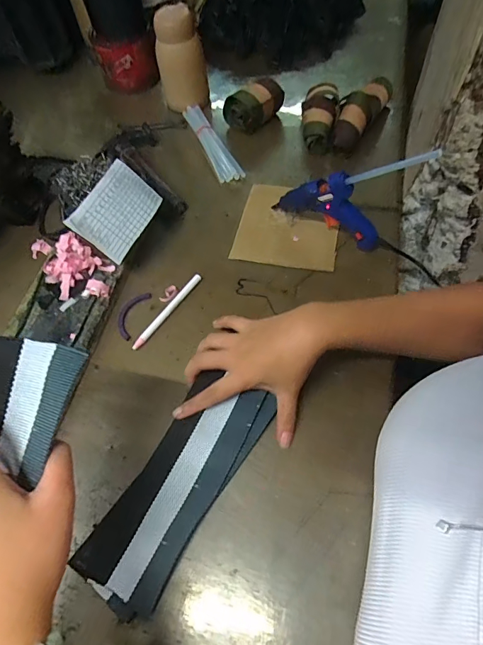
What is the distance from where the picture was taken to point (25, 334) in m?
0.477

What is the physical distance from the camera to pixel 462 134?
372 millimetres

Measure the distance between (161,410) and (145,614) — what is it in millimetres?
180

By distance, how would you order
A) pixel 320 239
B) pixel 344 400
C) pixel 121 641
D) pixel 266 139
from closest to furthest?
pixel 121 641 → pixel 344 400 → pixel 320 239 → pixel 266 139

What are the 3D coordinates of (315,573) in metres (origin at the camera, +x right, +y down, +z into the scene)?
(0.065, 0.219, 0.356)

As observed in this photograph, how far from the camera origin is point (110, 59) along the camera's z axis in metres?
0.717

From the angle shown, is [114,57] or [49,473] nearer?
[49,473]

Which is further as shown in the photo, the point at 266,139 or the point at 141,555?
the point at 266,139

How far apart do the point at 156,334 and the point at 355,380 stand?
23.3cm

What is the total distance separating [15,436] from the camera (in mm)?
267

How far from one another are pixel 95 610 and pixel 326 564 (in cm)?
20.3

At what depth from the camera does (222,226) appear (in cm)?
56.6

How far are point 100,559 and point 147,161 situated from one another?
0.546 meters

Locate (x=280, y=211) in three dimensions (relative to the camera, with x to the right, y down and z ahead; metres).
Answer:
(0.053, -0.151, 0.556)

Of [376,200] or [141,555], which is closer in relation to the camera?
[141,555]

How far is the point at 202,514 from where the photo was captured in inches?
15.08

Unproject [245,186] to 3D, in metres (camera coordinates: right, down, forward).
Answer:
(0.006, -0.199, 0.594)

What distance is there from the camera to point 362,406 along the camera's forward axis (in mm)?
421

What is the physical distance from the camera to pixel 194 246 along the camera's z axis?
1.813ft

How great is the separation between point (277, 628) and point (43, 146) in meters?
0.768

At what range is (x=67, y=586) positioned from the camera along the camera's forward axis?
0.364 meters

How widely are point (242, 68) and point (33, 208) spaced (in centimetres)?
57.9

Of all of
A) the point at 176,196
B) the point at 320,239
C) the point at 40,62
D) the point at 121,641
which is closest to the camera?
the point at 121,641
